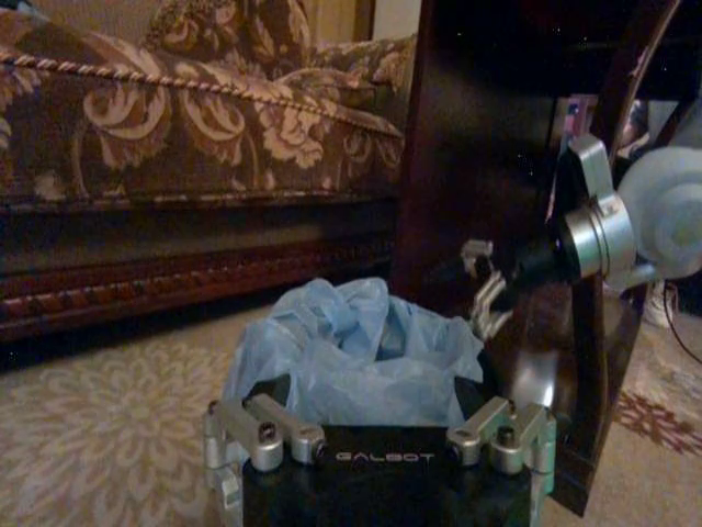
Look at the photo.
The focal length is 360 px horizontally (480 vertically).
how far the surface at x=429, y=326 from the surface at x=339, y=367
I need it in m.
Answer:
approx. 0.167 m
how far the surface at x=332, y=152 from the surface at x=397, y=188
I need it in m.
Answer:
approx. 0.333 m
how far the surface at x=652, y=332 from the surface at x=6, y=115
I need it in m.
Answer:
approx. 1.926 m
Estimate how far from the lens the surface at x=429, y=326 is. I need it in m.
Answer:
approx. 0.385 m
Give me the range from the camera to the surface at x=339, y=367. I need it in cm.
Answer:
approx. 24.5 cm
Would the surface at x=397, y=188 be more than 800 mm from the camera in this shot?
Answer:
yes
